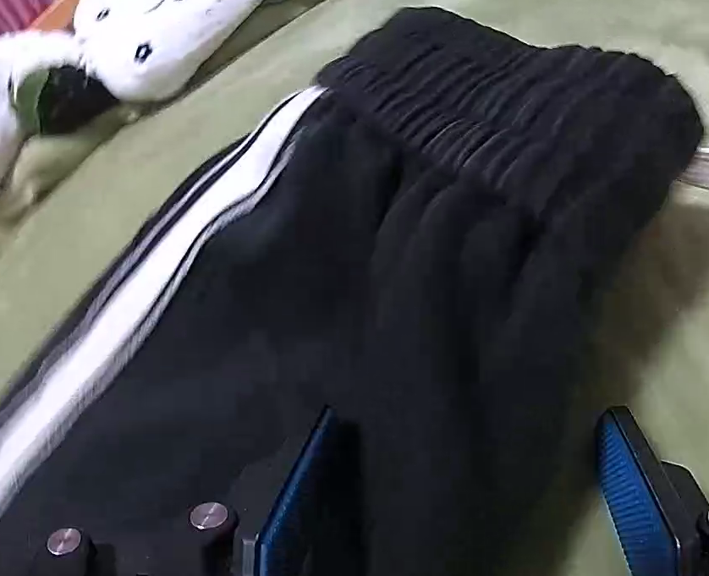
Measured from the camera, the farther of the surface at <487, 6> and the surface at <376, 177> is the surface at <487, 6>.
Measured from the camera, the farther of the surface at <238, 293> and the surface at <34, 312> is the surface at <34, 312>.
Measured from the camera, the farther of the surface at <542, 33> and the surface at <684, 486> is the surface at <542, 33>.
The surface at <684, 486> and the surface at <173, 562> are 0.085 m apart.
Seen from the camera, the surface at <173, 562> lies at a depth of 0.068 m.
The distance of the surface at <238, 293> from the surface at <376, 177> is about 0.060 m.
